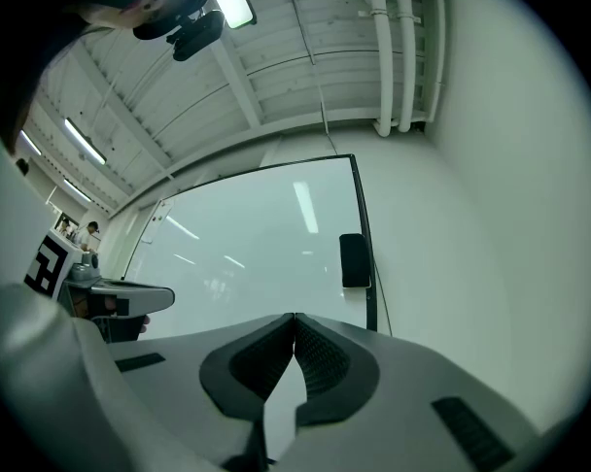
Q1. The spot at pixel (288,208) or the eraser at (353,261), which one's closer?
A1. eraser at (353,261)

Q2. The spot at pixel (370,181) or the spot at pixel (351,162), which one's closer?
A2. spot at pixel (351,162)

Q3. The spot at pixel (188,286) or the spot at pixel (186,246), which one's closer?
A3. spot at pixel (188,286)

